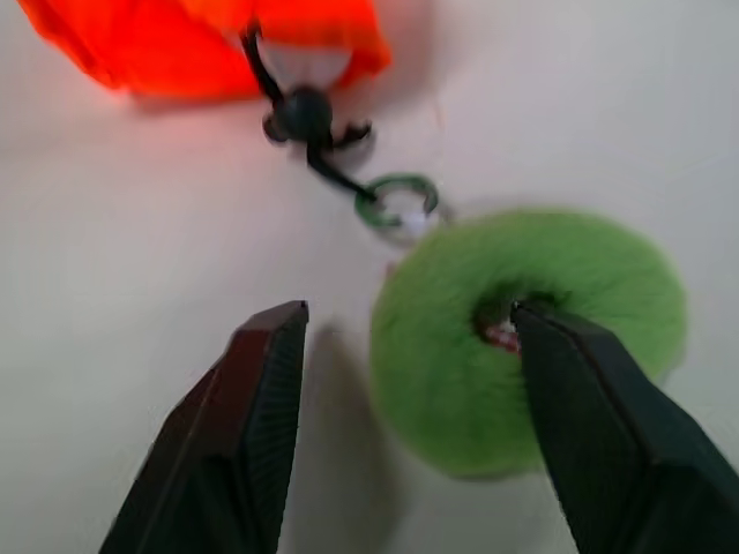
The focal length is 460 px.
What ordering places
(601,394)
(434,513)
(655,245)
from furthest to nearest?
1. (655,245)
2. (434,513)
3. (601,394)

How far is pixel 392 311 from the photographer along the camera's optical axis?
0.326 feet

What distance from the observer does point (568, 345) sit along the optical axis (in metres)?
0.08

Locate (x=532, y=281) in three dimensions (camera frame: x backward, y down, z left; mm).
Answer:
(-99, 1, -37)

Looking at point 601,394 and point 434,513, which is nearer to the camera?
point 601,394

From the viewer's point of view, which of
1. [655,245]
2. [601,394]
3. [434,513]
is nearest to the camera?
[601,394]

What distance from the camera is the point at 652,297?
100 millimetres

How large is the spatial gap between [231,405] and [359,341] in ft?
0.14

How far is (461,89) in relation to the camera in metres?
0.14

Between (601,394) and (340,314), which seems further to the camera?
(340,314)

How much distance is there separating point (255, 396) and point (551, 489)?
0.06m

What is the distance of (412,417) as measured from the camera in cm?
9.2

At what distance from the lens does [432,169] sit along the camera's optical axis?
0.13 metres

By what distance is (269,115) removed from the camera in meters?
0.12

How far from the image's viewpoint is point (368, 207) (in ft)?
0.39

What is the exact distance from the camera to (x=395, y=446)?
94 mm

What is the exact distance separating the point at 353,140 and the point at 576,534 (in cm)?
10.3

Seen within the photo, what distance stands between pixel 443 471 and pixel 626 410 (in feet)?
0.13

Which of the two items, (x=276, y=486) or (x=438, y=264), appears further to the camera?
(x=438, y=264)

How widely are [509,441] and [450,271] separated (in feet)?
0.12

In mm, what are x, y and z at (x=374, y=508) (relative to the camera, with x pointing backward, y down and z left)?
(-88, 45, -2)

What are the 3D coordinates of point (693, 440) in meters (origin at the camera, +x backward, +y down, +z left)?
(-0.060, 0.022, -0.044)

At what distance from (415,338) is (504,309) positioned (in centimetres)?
2.2
